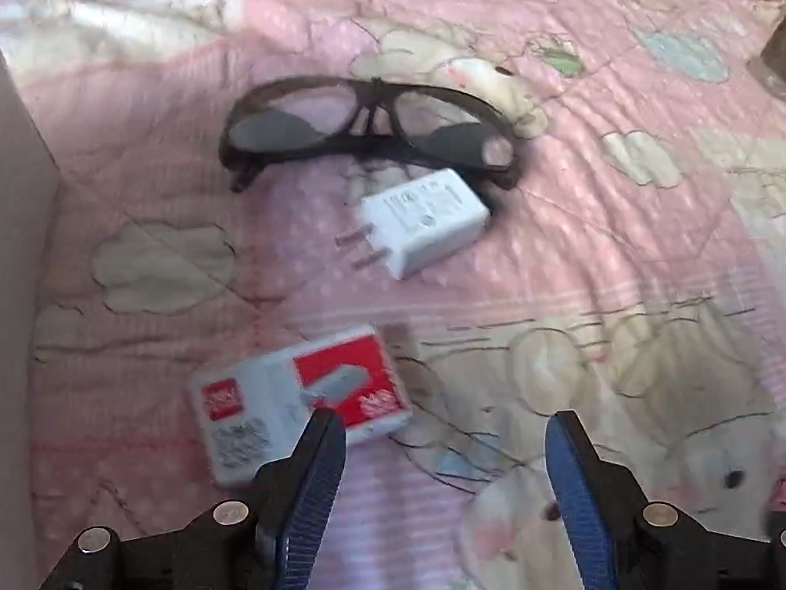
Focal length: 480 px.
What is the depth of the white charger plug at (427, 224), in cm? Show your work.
Physical size ≈ 3.4 cm
Edge pixels: (404, 182), (445, 257)
Size in the image = √((445 − 404)² + (257 − 182)²) = 85 px
Depth = focal length × physical size ÷ size in the image = 480 × 3.4 ÷ 85 = 19.2 cm
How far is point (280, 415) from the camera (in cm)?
14.4
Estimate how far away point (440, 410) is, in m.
0.169
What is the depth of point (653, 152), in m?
0.260
